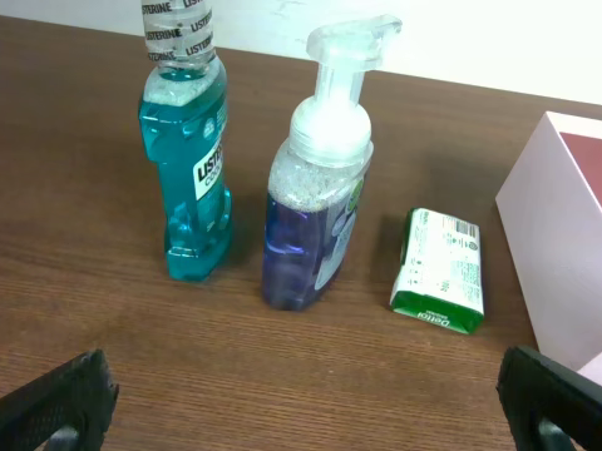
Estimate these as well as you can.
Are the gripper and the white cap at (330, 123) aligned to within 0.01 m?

Nope.

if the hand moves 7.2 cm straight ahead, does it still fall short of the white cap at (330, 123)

Yep.

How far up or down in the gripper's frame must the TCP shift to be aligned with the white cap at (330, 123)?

0.031 m up.

